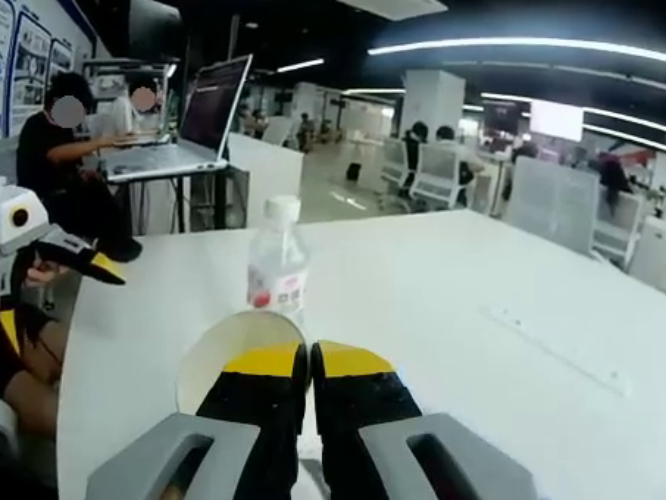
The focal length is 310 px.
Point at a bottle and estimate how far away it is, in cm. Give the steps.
Location: (280, 256)
Edge pixels: (249, 261), (308, 261)
Size in the image = 308 - 249 = 59 px
Physical size: about 5.6 cm
Distance from the camera = focal length * physical size / size in the image = 310 * 5.6 / 59 = 29.4 cm
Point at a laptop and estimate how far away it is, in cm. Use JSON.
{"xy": [197, 150], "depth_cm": 73.6}
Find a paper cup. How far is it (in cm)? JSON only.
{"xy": [243, 331], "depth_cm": 14.0}
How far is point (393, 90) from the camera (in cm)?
497.1
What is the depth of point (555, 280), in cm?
52.0
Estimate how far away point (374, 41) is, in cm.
465.2
